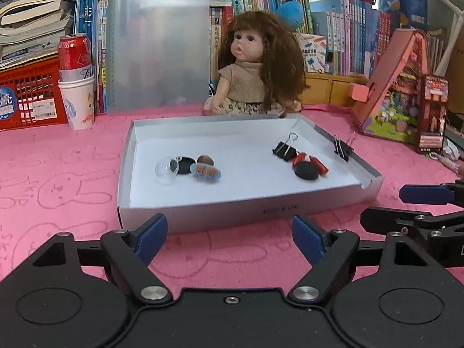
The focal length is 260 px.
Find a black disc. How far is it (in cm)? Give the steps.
Location: (305, 170)
Edge pixels: (294, 167), (319, 174)
Span in pixels = sqrt((319 - 294)^2 + (174 - 167)^2) = 26 px
Actual span: about 3.4 cm
Distance from the camera = focal length * actual span / span in pixels = 260 * 3.4 / 26 = 34.0 cm
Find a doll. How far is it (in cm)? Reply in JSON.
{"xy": [260, 60], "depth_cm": 47.8}
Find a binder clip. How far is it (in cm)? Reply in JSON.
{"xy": [284, 150], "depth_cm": 38.2}
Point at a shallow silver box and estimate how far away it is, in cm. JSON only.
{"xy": [259, 187], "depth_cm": 31.1}
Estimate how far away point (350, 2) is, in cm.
57.4
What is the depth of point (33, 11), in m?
0.347
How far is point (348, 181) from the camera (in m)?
0.329
